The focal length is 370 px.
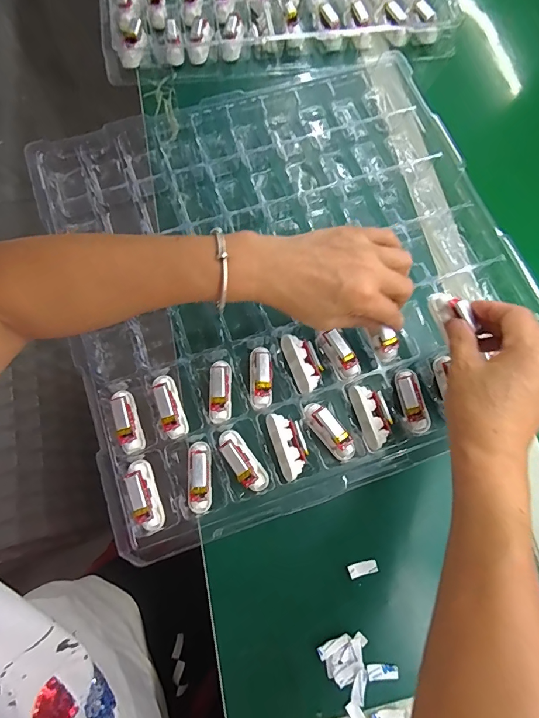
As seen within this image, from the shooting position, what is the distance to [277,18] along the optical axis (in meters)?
0.52

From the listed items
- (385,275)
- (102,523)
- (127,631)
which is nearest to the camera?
(385,275)

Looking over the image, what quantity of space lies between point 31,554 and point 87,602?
1.254 feet

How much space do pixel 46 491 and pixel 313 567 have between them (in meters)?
0.66

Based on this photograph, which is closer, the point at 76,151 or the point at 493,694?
the point at 493,694

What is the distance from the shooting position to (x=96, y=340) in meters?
0.38

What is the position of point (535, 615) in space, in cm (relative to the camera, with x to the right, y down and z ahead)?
(14.4, 14.0, 20.0)

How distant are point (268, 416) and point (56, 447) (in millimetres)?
685

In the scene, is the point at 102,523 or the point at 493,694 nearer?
the point at 493,694

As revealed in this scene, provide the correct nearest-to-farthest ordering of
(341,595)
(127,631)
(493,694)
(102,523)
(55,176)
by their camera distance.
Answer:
(493,694), (341,595), (127,631), (55,176), (102,523)

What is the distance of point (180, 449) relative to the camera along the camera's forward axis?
0.35m

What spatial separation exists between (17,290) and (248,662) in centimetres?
35.3

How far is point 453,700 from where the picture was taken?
0.19 metres

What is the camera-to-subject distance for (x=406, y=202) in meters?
0.47

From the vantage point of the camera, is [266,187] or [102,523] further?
[102,523]

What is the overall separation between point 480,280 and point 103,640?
1.852ft

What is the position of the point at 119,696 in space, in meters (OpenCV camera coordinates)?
(-0.146, 0.328, 0.337)

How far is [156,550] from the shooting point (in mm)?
295

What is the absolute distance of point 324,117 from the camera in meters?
0.50

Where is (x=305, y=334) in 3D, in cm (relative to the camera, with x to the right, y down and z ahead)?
(3.6, -2.4, 38.7)

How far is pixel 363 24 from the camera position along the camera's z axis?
0.51 metres

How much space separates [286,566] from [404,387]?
0.21 meters

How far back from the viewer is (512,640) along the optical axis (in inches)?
7.63
